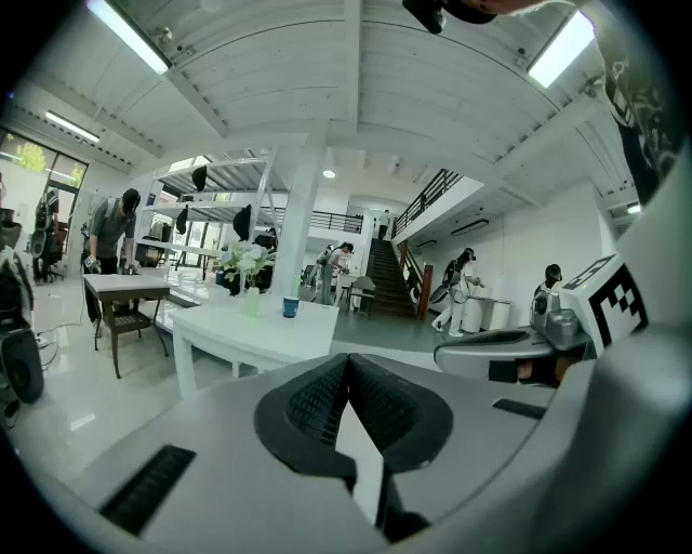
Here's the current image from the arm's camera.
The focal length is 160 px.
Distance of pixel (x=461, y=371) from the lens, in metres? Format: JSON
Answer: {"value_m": 0.127}
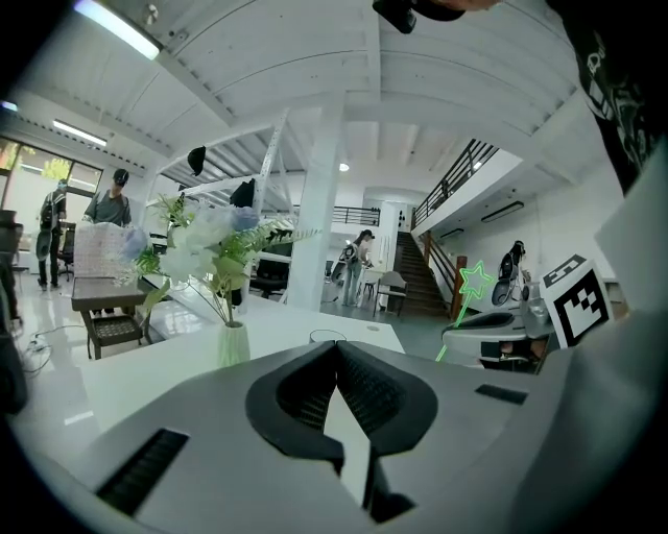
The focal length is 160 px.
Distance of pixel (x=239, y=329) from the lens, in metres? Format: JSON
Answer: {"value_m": 0.239}
